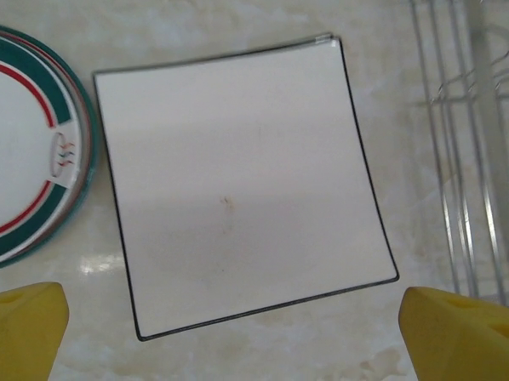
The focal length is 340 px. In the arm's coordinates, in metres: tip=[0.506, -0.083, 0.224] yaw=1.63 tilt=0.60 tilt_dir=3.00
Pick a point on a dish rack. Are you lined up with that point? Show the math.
Dish rack: at (459, 10)
Where the gripper would land if it went straight down: (202, 249)
Error right in the image: about 0.265 m
Error up in the image: about 0.245 m
Image right, in the arm's axes = (cos(yaw), sin(yaw)) = (cos(1.63), sin(1.63)) = (-0.059, 0.998)
Image up, in the arm's axes = (-sin(yaw), cos(yaw)) = (-0.998, -0.059)
Move = error right * image right + error up * image up = 0.265 * (-0.059, 0.998) + 0.245 * (-0.998, -0.059) = (-0.260, 0.250) m
Target = tip + move = (0.506, -0.083) + (-0.260, 0.250) = (0.246, 0.167) m
Distance to move = sqrt((-0.260)^2 + 0.250^2) = 0.361 m
Lined up (within 0.02 m)? 0.361 >= 0.02, so no
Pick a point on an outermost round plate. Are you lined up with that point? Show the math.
Outermost round plate: at (31, 139)
Where the gripper would land if it went straight down: (202, 249)
Error right in the image: about -0.138 m
Error up in the image: about 0.086 m
Image right, in the arm's axes = (cos(yaw), sin(yaw)) = (cos(1.63), sin(1.63)) = (-0.059, 0.998)
Image up, in the arm's axes = (-sin(yaw), cos(yaw)) = (-0.998, -0.059)
Move = error right * image right + error up * image up = -0.138 * (-0.059, 0.998) + 0.086 * (-0.998, -0.059) = (-0.078, -0.143) m
Target = tip + move = (0.506, -0.083) + (-0.078, -0.143) = (0.428, -0.226) m
Distance to move = sqrt((-0.078)^2 + (-0.143)^2) = 0.163 m
Lined up (within 0.02 m)? 0.163 >= 0.02, so no
